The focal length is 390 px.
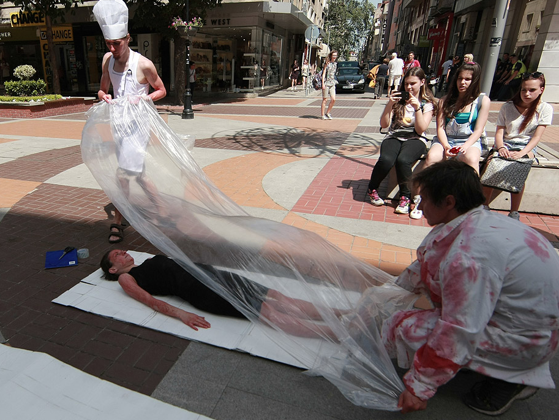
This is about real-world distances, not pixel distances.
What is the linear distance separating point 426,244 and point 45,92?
609 inches

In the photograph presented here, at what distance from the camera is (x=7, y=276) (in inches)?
125

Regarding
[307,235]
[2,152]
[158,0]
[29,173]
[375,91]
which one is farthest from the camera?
[375,91]

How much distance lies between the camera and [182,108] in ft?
49.6

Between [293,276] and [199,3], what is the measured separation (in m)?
14.4

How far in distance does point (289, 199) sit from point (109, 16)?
2826 millimetres

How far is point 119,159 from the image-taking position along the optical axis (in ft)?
11.4

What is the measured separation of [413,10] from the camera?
47406 mm

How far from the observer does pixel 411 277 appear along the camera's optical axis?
223 centimetres

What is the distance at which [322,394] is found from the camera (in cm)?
208

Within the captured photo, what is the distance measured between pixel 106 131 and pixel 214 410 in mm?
2591

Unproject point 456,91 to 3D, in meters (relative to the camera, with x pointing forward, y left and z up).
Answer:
(4.59, -2.02, 1.35)

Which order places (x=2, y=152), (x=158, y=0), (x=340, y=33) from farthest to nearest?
(x=340, y=33), (x=158, y=0), (x=2, y=152)

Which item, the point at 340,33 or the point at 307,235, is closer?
the point at 307,235

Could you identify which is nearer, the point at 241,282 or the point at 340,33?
the point at 241,282

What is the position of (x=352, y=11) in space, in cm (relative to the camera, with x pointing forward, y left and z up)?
(4445, -806, 2192)

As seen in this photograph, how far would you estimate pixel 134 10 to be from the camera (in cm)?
1841

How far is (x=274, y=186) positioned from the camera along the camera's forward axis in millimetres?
5609

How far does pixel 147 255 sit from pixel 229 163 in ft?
11.6

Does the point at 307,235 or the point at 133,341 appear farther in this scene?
the point at 307,235

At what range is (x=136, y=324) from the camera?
2601 mm

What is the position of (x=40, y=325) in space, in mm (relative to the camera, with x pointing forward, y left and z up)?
(2596, 1605, -772)

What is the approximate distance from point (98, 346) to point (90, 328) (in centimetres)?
22
